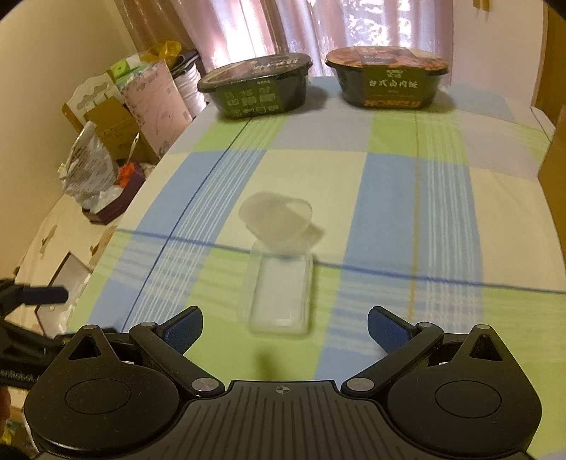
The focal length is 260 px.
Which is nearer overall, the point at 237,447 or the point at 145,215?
the point at 237,447

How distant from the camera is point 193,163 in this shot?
1.308 feet

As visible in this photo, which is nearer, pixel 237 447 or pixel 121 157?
pixel 237 447

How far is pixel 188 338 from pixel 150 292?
0.203 metres

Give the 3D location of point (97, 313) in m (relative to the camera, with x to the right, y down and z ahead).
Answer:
(-0.243, 0.089, 0.274)

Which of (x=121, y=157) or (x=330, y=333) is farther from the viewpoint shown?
(x=121, y=157)

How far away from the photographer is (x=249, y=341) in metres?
0.224

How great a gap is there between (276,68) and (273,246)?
0.299m

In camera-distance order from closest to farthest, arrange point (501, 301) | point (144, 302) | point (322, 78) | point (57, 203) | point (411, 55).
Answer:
point (501, 301) → point (144, 302) → point (411, 55) → point (322, 78) → point (57, 203)

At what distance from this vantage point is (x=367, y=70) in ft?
1.040

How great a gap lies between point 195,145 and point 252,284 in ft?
0.999

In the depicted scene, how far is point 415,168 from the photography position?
0.295 m

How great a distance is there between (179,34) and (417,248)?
1.684 meters

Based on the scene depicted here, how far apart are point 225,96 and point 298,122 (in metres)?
0.137

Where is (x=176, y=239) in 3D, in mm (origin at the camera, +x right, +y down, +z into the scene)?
(-135, -7, 314)

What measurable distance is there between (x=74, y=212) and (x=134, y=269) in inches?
42.01

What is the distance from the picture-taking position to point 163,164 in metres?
0.425

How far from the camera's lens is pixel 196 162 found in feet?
1.307

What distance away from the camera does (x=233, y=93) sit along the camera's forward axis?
39.0 cm

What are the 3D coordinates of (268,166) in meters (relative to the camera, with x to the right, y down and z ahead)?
(-0.021, -0.108, 0.353)

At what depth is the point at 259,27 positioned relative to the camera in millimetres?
997

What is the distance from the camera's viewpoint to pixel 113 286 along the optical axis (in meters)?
0.294

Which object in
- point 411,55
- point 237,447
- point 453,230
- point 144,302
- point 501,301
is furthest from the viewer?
point 411,55
